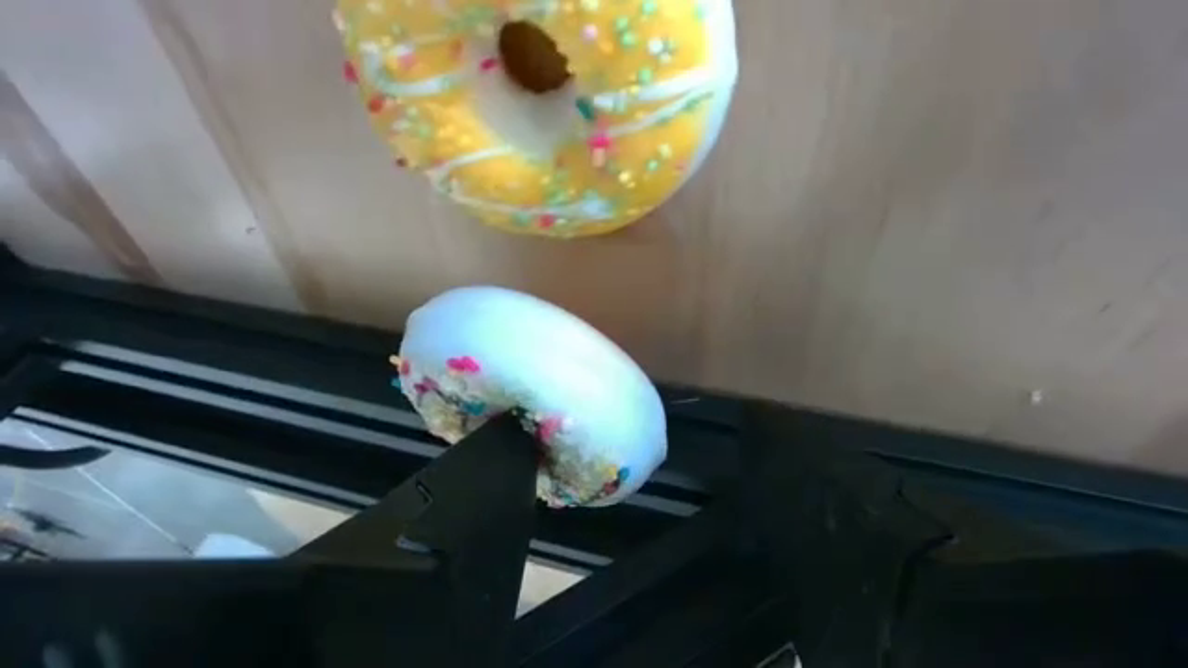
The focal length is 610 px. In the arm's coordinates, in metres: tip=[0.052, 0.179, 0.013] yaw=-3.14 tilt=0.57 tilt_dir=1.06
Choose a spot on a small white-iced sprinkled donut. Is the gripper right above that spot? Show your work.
Small white-iced sprinkled donut: at (531, 394)
Where the gripper would land: (649, 436)
Gap right in the picture ≈ -0.019 m
Gap up in the picture ≈ 0.015 m
Picture right, in the arm's axes = (cos(yaw), sin(yaw)) = (cos(-3.14), sin(-3.14)) = (-1.000, -0.002)
Picture up, in the arm's axes = (-sin(yaw), cos(yaw)) = (0.002, -1.000)
Move = gap right × picture right + gap up × picture up = -0.019 × (-1.000, -0.002) + 0.015 × (0.002, -1.000) = (0.019, -0.015) m
New position = tip + move = (0.052, 0.179) + (0.019, -0.015) = (0.071, 0.164) m
Length of the move = √(0.019² + (-0.015)²) = 0.024 m
Lined up (within 0.02 m)? 0.024 ≥ 0.02, so no
